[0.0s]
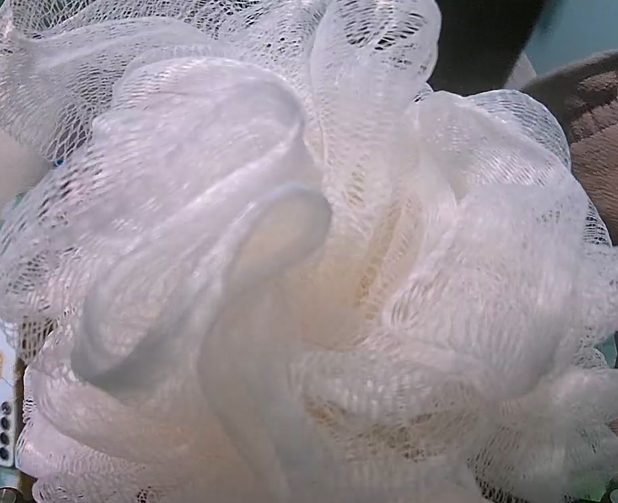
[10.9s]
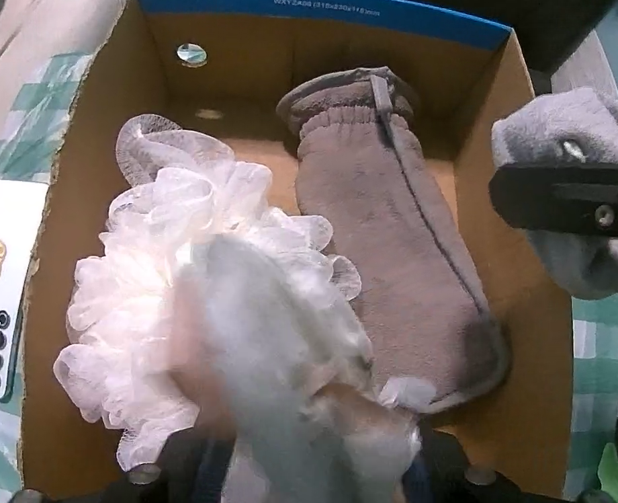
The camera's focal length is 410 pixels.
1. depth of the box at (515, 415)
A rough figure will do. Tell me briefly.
Estimated at 18 centimeters.
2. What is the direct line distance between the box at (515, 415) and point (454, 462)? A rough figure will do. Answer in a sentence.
That's roughly 13 centimeters.
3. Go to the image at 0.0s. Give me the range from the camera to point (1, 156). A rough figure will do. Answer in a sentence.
I'd estimate 69 centimeters.
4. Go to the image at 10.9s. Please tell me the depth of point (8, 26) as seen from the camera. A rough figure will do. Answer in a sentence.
The camera is 60 centimeters from point (8, 26).
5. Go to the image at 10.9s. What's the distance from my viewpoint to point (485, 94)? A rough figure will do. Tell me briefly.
Depth: 24 centimeters.
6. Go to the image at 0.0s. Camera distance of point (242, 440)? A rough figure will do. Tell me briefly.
Estimated at 5 centimeters.
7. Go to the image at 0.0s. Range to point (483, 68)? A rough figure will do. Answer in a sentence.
Its depth is about 109 centimeters.
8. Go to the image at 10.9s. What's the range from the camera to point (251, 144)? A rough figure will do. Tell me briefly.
28 centimeters from the camera.
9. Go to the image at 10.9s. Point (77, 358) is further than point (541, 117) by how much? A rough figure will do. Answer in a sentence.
Point (77, 358) sits 3 centimeters further back.
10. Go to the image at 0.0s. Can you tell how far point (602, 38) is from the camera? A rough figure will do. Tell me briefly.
About 68 centimeters.
